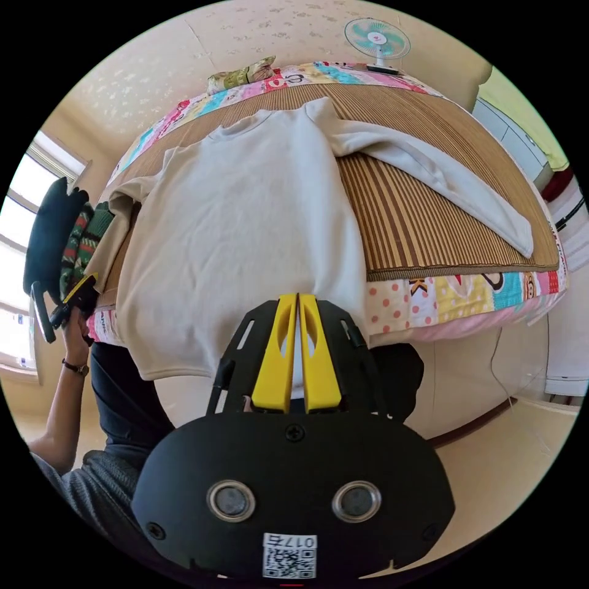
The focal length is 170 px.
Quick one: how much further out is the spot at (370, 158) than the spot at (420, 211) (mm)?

31

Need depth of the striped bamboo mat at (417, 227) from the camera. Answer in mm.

194

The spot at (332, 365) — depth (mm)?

71

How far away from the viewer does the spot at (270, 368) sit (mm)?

71

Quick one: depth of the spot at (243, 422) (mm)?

46

